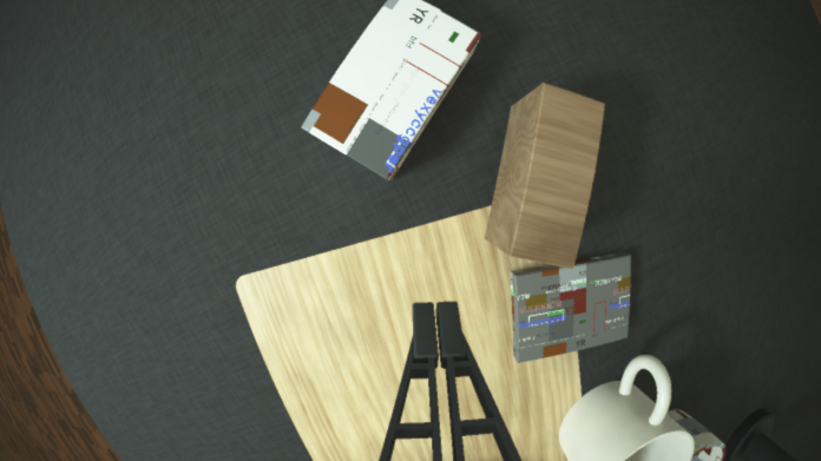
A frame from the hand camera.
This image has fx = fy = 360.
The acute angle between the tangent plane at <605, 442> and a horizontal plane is 89°.
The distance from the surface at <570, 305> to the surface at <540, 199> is 0.10 m.
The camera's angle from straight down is 7°.
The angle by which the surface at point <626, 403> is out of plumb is 2°.
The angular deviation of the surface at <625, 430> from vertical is 1°.
